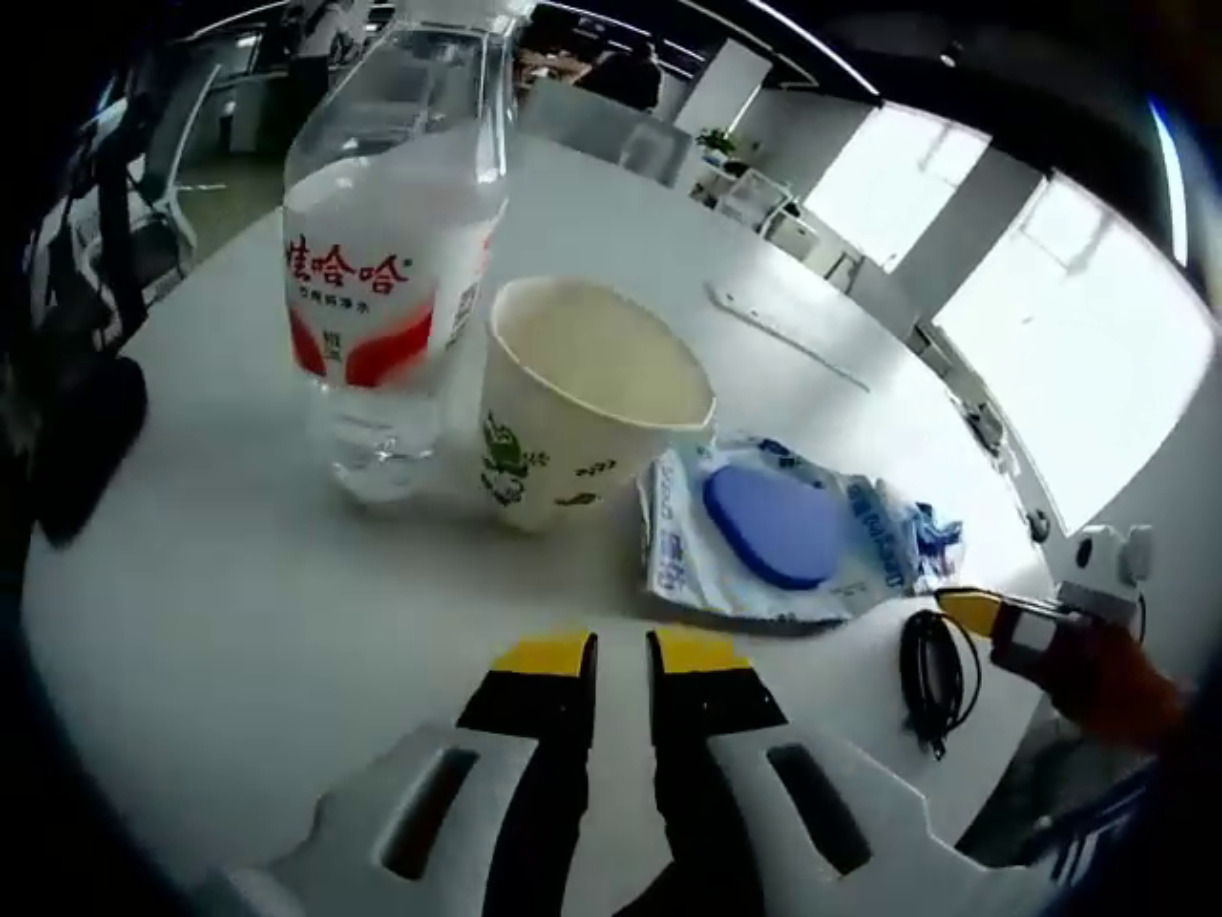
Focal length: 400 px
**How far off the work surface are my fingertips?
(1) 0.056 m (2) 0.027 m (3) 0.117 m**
(2)

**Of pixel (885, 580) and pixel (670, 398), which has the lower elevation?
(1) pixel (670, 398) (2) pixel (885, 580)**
(2)

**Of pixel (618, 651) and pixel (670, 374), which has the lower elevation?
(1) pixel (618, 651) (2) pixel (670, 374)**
(1)

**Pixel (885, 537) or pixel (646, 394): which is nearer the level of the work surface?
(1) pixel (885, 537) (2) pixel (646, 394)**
(1)

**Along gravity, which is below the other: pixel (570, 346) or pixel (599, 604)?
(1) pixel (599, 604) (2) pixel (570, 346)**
(1)

